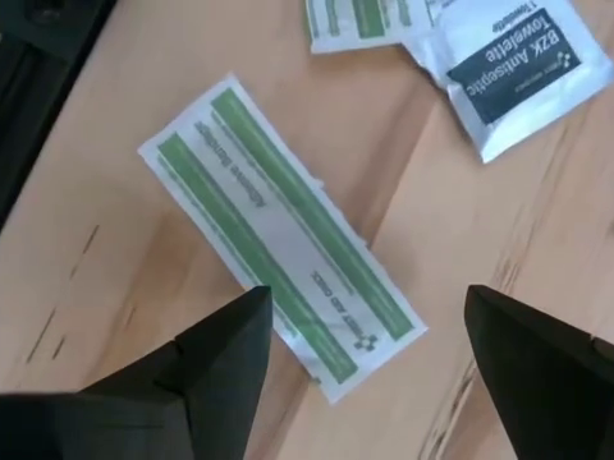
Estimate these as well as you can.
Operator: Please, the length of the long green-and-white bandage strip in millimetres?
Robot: 89 millimeters end to end.
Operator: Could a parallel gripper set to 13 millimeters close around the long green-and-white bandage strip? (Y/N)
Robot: N
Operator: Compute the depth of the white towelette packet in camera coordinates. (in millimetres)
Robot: Maybe 120 millimeters.
